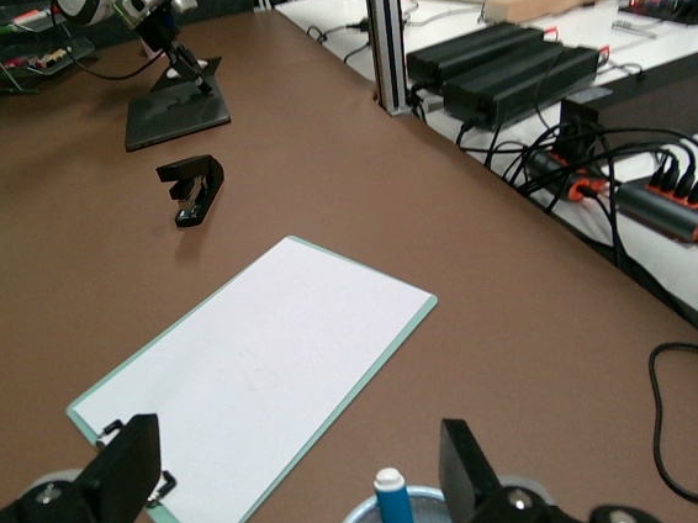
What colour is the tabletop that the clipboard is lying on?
Brown
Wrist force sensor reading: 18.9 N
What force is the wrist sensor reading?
18.9 N
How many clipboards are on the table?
One
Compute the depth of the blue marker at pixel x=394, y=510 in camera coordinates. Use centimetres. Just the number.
24
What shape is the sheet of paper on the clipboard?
The sheet of paper is rectangular.
